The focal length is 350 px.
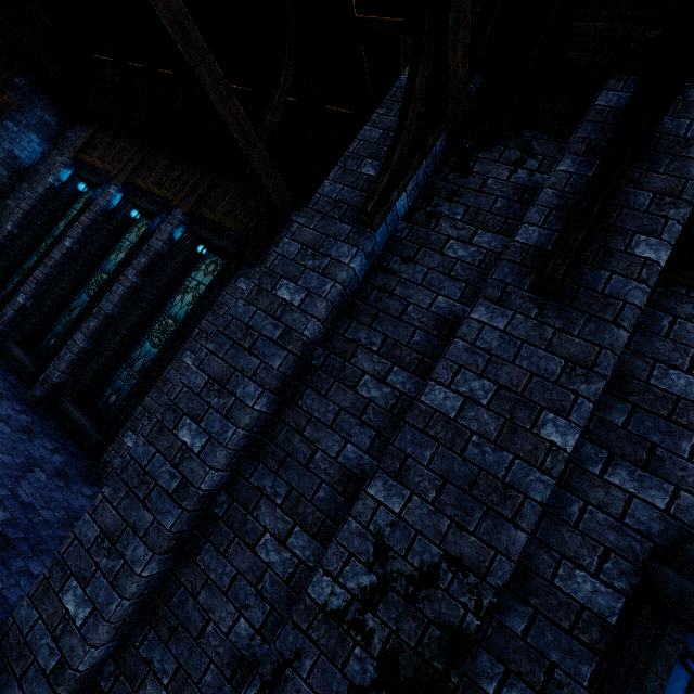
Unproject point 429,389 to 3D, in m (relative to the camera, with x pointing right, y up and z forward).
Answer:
(0.61, -0.31, 2.53)

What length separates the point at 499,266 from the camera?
2.73m

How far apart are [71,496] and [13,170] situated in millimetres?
11870

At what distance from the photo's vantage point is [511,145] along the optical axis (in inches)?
134

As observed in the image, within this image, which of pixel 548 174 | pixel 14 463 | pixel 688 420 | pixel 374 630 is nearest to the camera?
pixel 374 630

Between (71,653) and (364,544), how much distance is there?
2.38 meters

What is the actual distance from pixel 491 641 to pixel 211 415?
2.53 metres

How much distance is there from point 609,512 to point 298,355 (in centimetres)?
248

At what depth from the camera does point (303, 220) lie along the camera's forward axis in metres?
3.41

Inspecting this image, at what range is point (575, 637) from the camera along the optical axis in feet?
6.87

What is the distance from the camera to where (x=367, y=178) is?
3.38 metres

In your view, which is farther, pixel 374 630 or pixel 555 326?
pixel 555 326

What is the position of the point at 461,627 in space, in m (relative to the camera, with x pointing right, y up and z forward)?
(0.67, -1.64, 2.03)

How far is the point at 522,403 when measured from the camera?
92.1 inches

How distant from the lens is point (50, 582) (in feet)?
9.21

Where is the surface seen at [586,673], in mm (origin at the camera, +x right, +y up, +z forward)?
(1397, -1910, 2027)

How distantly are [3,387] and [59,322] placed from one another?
2166 millimetres

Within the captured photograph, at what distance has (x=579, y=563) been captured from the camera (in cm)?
220

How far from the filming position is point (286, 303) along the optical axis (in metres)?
3.13

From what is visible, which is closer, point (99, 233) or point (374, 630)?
point (374, 630)

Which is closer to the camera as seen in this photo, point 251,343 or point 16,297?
point 251,343

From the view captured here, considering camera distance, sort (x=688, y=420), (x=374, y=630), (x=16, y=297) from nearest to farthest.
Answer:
(x=374, y=630), (x=688, y=420), (x=16, y=297)

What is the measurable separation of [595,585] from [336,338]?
249 centimetres
